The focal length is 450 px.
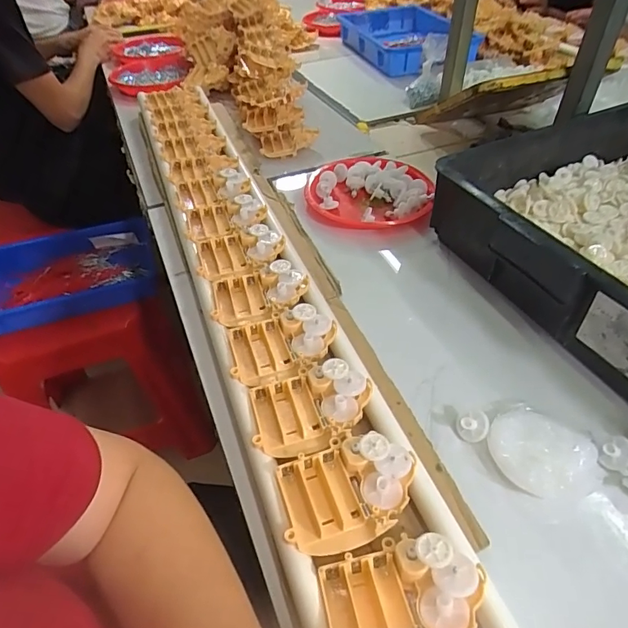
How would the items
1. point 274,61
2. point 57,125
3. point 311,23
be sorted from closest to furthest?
point 274,61, point 57,125, point 311,23

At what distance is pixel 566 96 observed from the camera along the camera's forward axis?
0.632 meters

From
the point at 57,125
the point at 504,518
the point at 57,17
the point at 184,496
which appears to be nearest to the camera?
the point at 184,496

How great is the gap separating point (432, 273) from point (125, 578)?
0.433m

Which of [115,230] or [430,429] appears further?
[115,230]

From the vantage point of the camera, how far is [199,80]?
1028 mm

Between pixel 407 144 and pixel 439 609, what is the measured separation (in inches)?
28.71

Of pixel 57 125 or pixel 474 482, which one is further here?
pixel 57 125

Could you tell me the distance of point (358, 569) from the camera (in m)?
0.299

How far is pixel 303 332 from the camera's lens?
0.425 metres

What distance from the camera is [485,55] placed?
104.6 centimetres

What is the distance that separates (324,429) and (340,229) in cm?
32.6

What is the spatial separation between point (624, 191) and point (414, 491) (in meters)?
0.497

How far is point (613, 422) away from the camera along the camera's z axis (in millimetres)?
401

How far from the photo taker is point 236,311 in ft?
1.533

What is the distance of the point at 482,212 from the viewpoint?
46.3 centimetres

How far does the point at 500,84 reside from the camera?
617 millimetres

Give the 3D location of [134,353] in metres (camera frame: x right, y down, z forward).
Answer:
(-0.403, 0.088, 1.011)

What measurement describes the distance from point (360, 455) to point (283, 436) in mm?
66

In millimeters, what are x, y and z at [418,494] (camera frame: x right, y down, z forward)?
(76, 132, 330)

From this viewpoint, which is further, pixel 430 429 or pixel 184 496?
pixel 430 429

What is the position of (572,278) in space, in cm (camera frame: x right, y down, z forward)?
(22.4, -3.1, 39.1)

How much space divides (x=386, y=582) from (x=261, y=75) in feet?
2.876
